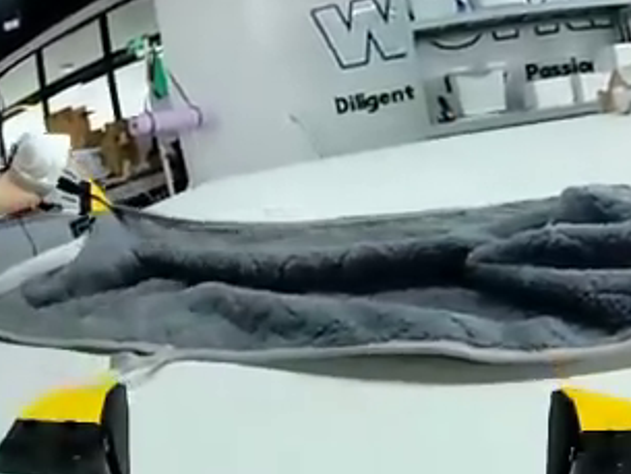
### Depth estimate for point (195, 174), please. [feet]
9.7 feet.

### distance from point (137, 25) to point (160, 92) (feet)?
5.0 feet.

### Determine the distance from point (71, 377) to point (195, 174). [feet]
9.3 feet.

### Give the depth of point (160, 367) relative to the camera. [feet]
0.8 feet.

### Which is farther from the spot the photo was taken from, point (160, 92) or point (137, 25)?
Point (137, 25).

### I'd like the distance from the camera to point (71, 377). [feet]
0.8 feet.

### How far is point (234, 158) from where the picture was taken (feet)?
9.4 feet.

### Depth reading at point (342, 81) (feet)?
9.0 feet.

